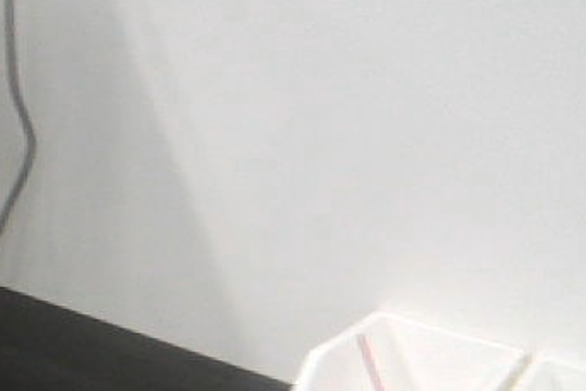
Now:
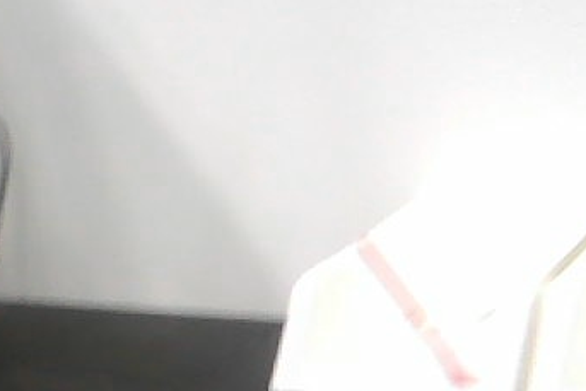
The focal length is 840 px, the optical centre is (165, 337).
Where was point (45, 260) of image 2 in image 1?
[25, 254]
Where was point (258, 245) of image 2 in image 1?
[237, 301]
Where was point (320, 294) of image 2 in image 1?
[323, 363]
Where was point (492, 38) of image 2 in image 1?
[473, 215]
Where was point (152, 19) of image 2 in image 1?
[209, 99]
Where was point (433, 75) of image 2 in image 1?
[422, 224]
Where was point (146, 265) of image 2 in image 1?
[126, 287]
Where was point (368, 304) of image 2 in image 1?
[346, 379]
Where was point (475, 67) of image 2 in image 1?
[455, 230]
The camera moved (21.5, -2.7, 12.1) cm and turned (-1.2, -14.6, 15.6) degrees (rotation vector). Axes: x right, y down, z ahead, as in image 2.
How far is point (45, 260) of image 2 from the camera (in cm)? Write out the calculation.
Same point in image 1: (25, 254)
Lens distortion: small
With the camera's turn undone = (25, 254) rotated by (1.2, 14.6, -15.6) degrees = (218, 249)
Shift in x = 218 − 45 = 173 px
Pixels from centre = 218 − 165 = 53 px
Depth = (focal length × move right − pixels from centre × move ahead) ÷ shift = (840 × 21.5 − 53 × 12.1) ÷ 173 = (18060 − 641.3) ÷ 173 = 17418.7 ÷ 173 = 100.7 cm
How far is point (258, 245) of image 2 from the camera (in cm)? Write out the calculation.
Same point in image 1: (237, 301)
Lens distortion: small
With the camera's turn undone = (237, 301) rotated by (1.2, 14.6, -15.6) degrees = (444, 232)
Shift in x = 444 − 258 = 186 px
Pixels from centre = 444 − 165 = 279 px
Depth = (focal length × move right − pixels from centre × move ahead) ÷ shift = (840 × 21.5 − 279 × 12.1) ÷ 186 = (18060 − 3375.9) ÷ 186 = 14684.1 ÷ 186 = 78.9 cm
